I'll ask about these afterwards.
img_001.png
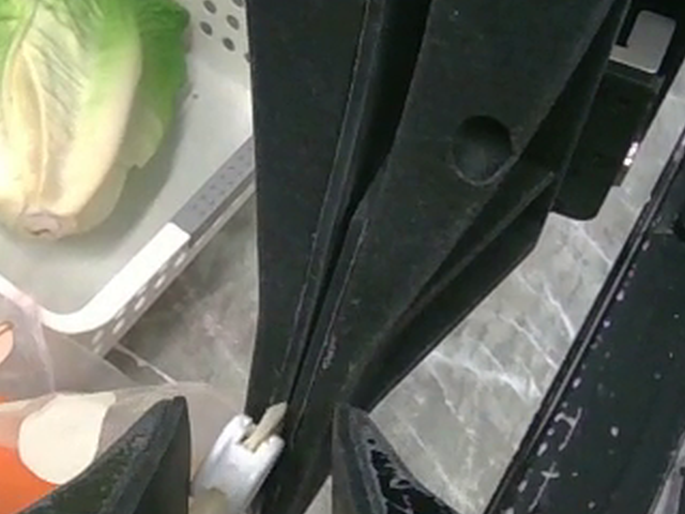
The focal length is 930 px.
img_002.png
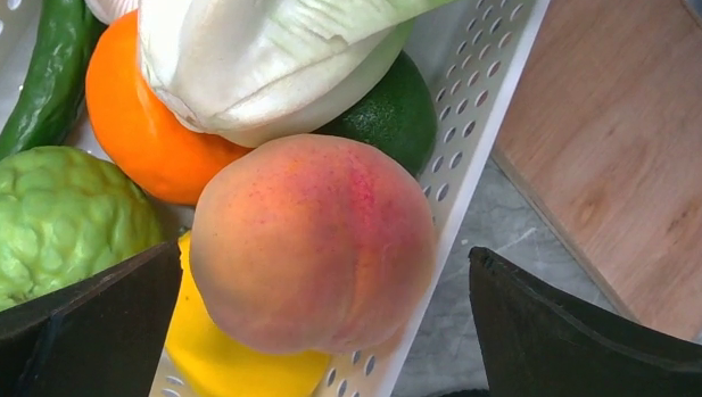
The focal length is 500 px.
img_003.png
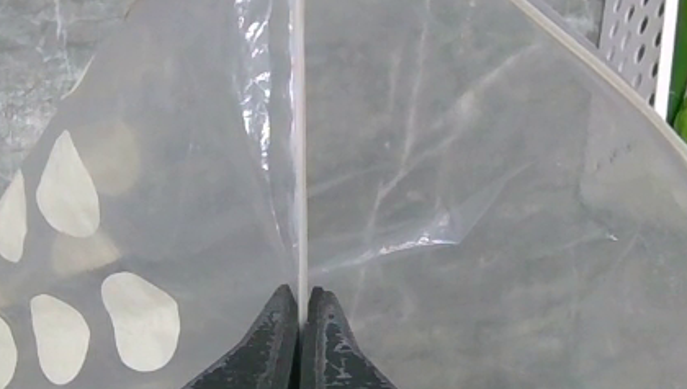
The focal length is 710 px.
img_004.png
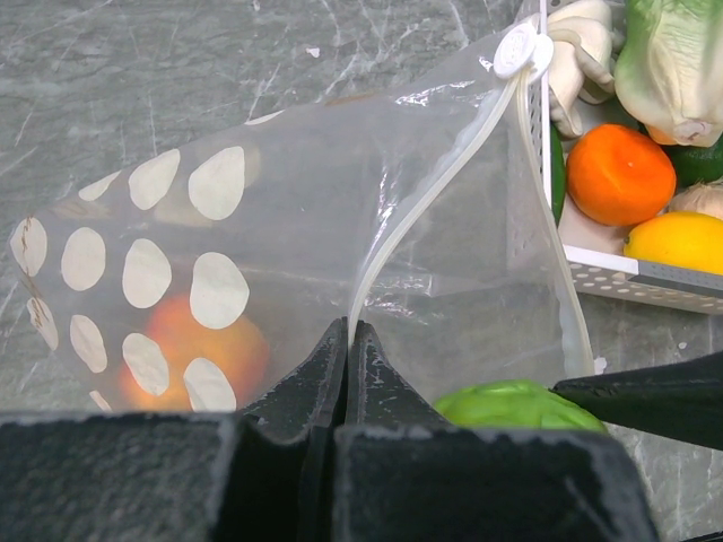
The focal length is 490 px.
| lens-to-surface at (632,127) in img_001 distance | 155 millimeters |
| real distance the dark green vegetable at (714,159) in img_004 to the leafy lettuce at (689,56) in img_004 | 100 millimeters |
